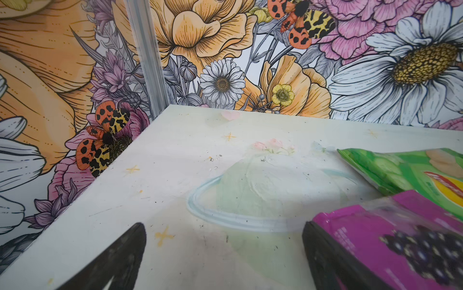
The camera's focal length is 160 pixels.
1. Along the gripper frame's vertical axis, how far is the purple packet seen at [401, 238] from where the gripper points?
down: 4.1 centimeters
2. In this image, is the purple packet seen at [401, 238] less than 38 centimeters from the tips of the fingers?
yes
